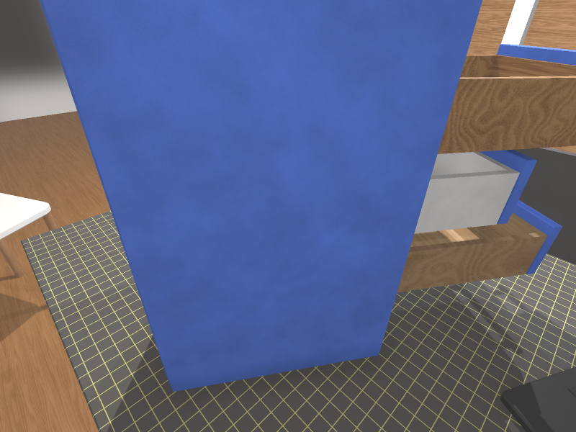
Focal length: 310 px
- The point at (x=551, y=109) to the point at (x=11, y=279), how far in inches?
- 77.9 inches.
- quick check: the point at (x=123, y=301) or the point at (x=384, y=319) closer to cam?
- The point at (x=384, y=319).
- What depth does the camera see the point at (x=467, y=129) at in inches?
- 11.0 inches.
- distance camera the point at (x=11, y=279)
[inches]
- 57.5 inches.
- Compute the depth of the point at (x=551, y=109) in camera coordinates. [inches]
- 11.2 inches.
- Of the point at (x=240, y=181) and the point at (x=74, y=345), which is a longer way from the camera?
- The point at (x=74, y=345).
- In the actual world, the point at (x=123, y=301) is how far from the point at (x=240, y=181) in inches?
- 14.6 inches.
